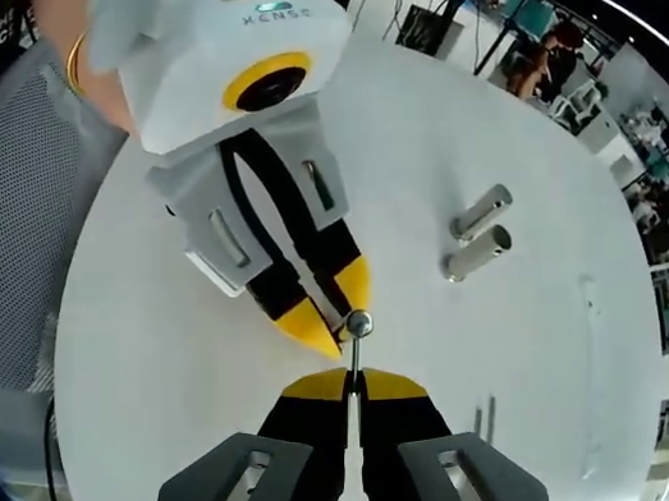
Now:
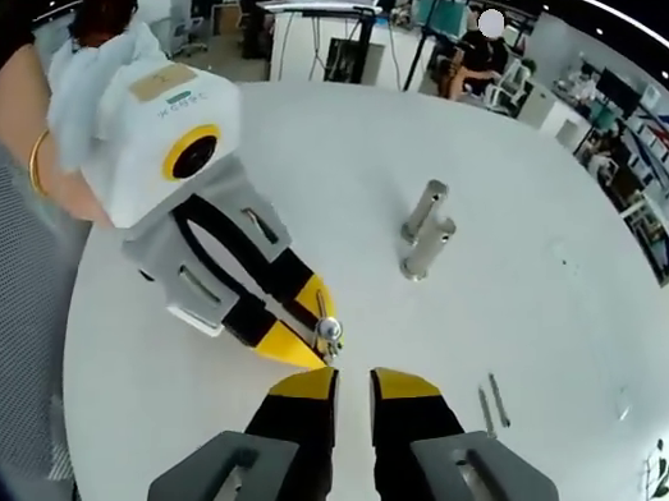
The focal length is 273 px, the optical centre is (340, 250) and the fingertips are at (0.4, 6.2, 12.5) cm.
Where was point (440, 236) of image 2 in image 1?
[494, 247]
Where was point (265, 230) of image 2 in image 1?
[321, 192]
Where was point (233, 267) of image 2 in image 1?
[274, 226]
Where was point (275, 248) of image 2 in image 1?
[328, 216]
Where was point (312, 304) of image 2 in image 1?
[349, 289]
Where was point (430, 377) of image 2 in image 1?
[420, 380]
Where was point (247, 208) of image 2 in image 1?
[309, 161]
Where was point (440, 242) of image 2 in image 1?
[492, 253]
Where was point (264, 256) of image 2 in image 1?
[313, 221]
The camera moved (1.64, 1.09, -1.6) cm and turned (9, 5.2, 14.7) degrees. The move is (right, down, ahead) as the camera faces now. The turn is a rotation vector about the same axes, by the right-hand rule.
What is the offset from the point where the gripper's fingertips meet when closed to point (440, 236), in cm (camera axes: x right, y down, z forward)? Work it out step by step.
In image 1: (494, 247)
Lens distortion: too large to triangulate
Depth by eye ~ 18.7 cm
Right of the camera ~ 7.2 cm
Down from the camera ~ -1.0 cm
From the fingertips = (right, down, depth) - fingertips = (7.2, -1.0, 18.7) - (0.4, 6.2, 12.5) = (6.8, -7.2, 6.2) cm
Between the fingers? no
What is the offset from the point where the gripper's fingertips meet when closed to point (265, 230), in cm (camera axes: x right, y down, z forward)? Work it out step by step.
In image 1: (321, 192)
Lens distortion: too large to triangulate
Depth by eye ~ 14.9 cm
Right of the camera = (x - centre x) * depth / focal length = (265 - 340) * 14.9 / 273 = -4.1 cm
Down from the camera = (y - centre y) * depth / focal length = (230 - 250) * 14.9 / 273 = -1.1 cm
From the fingertips = (right, down, depth) - fingertips = (-4.1, -1.1, 14.9) - (0.4, 6.2, 12.5) = (-4.5, -7.3, 2.4) cm
Between the fingers? no
